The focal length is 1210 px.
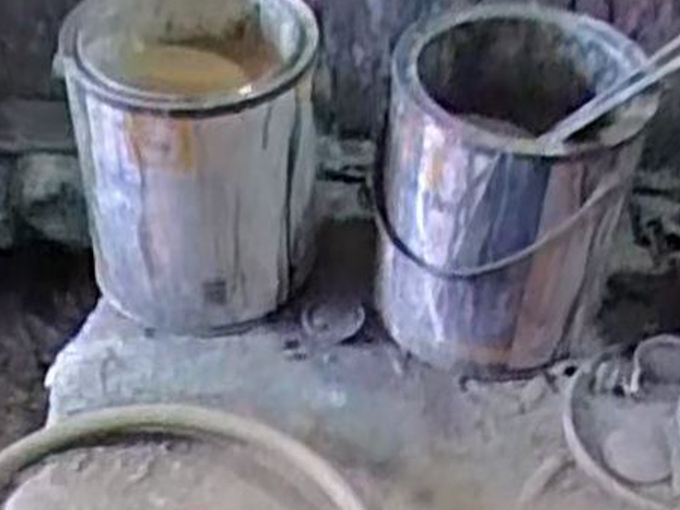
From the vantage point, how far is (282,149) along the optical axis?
788 mm

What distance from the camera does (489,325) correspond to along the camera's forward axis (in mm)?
812

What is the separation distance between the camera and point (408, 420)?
0.814 metres

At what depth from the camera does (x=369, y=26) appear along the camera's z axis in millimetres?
936

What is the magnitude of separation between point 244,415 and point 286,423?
0.028 metres

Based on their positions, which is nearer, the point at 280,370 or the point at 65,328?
the point at 280,370

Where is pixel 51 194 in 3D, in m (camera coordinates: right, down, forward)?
(-0.253, -0.053, 1.066)

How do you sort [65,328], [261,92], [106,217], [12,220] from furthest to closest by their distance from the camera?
[65,328] > [12,220] > [106,217] > [261,92]

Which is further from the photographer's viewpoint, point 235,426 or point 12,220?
point 12,220

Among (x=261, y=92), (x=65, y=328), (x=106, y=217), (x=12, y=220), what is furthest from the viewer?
(x=65, y=328)

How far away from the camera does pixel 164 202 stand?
797 millimetres

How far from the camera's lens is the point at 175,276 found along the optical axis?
0.846 m

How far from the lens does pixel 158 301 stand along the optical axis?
0.861m

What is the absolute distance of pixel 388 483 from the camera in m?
0.765

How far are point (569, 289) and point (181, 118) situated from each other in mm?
273

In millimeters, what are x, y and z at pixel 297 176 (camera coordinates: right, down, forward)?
(-29, -52, 808)

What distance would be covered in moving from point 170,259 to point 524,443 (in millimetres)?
272

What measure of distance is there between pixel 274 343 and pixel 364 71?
0.241 m

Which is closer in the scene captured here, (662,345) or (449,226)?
(449,226)

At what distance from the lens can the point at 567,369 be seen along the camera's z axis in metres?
0.831

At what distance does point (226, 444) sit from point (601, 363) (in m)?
0.262

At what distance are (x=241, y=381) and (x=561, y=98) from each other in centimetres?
29.1

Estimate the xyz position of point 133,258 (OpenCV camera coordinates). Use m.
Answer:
(-0.143, 0.002, 0.834)
